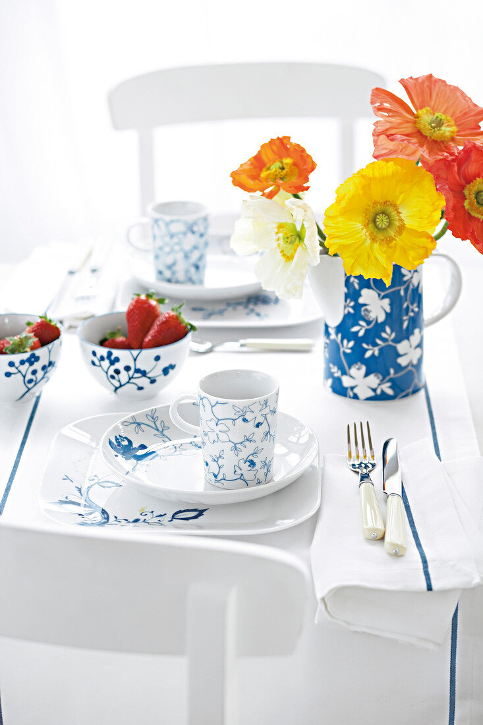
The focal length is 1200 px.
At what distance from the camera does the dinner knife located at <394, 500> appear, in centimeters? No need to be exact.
Approx. 106 cm
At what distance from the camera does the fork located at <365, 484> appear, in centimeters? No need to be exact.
Approx. 109 cm
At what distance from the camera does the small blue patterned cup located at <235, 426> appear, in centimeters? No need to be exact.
Approx. 108 cm
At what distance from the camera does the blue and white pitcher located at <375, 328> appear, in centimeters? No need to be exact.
Approx. 128 cm
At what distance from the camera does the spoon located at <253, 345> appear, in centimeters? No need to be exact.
Approx. 146 cm
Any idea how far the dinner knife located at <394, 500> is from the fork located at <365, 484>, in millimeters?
Approx. 39 mm
